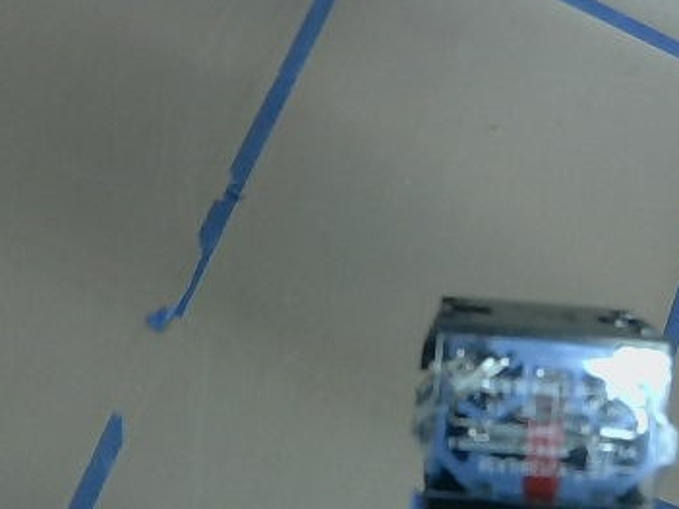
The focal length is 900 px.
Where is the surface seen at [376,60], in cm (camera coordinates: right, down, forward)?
(2.0, -10.2, 48.0)

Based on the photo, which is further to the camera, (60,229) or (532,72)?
(532,72)

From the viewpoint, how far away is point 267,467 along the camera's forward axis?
16.63 inches

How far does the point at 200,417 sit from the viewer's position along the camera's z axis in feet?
1.394

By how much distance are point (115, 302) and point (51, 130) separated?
3.56 inches

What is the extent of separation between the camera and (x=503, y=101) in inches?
19.00

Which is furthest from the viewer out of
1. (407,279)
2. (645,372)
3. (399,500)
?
(407,279)

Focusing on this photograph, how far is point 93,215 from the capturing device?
0.444 meters

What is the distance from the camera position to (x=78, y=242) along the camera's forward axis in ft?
1.444

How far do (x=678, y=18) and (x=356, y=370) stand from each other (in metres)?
0.278

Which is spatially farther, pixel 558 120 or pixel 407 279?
pixel 558 120

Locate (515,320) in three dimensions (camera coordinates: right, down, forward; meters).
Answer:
(0.026, 0.010, 0.133)

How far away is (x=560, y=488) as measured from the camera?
125 mm

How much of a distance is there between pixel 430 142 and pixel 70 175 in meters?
0.179

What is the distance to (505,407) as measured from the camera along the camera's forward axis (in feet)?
0.411

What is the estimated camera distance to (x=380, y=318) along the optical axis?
44.5cm

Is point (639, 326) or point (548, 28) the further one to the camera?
point (548, 28)

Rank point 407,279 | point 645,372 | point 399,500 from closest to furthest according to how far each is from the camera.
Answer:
1. point 645,372
2. point 399,500
3. point 407,279

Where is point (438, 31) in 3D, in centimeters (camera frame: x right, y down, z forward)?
(5.4, -12.0, 48.9)

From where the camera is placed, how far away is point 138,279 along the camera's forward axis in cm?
43.9

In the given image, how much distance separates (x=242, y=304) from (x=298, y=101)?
0.362ft

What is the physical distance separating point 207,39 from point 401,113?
0.105 m

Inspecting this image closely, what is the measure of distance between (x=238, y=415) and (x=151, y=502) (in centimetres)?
5.4
